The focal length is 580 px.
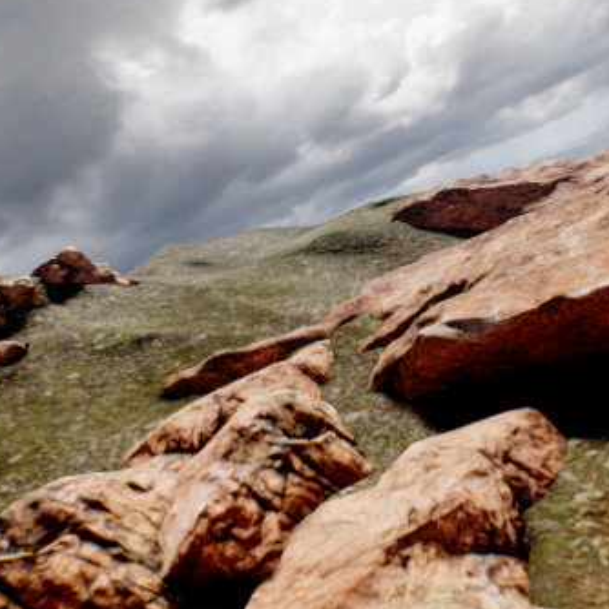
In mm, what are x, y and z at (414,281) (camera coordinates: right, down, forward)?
(13228, -3121, 69624)

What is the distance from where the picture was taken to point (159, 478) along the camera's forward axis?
150 ft

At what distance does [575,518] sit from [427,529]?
8.94m

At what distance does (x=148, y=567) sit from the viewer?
37275 mm

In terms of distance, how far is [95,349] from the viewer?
73.5 m

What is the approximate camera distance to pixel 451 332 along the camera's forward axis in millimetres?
48556

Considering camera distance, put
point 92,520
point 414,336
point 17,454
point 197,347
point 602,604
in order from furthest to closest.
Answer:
point 197,347 → point 17,454 → point 414,336 → point 92,520 → point 602,604

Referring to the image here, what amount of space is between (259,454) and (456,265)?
121ft

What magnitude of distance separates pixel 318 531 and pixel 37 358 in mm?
50032

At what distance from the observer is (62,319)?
81.1m

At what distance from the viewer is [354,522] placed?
118ft

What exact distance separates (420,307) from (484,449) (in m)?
23.0

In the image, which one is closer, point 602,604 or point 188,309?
point 602,604

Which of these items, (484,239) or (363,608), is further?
(484,239)

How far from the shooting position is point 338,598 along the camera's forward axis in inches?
1267

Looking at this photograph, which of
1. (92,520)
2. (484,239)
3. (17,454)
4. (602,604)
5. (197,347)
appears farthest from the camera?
(484,239)

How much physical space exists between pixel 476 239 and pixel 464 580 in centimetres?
5394

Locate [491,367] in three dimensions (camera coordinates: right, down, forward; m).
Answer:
(15.74, 4.90, 49.95)

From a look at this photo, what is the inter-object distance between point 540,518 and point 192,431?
26.8 m

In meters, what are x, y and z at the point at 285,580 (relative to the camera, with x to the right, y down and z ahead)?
(-0.93, 14.29, 34.09)

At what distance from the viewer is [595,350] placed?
1889 inches

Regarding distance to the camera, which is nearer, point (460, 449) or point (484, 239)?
point (460, 449)

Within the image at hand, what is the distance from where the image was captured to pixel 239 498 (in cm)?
3818
